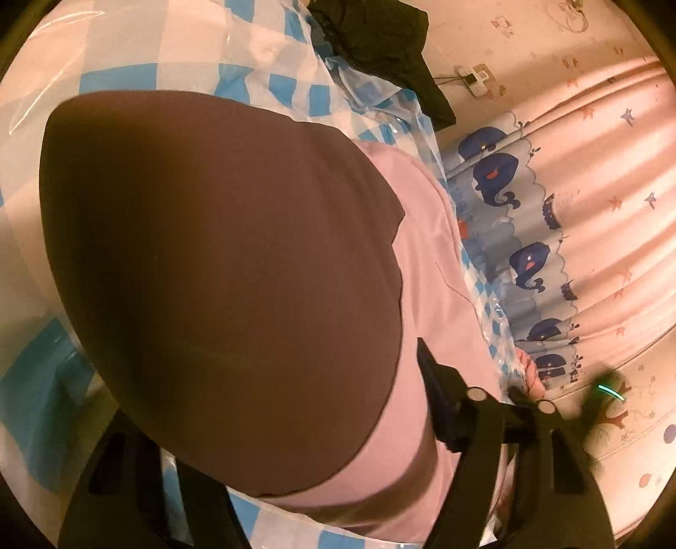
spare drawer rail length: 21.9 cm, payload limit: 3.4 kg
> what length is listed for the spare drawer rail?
21.9 cm
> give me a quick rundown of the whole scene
A brown piece of cloth lies on top of a pink one, on a surface covered with a blue and white checked plastic sheet. Black gripper parts reach in from the bottom, and a dark cloth sits at the far edge. Behind that there's a patterned wall and a curtain printed with whales.
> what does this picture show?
A wrist-camera view of brown and pink fabric on a blue and white checked cover, with black gripper fingers at the bottom.
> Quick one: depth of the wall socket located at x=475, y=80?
It's 75.1 cm away.
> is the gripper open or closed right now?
The gripper is open, with its black fingers spread apart.
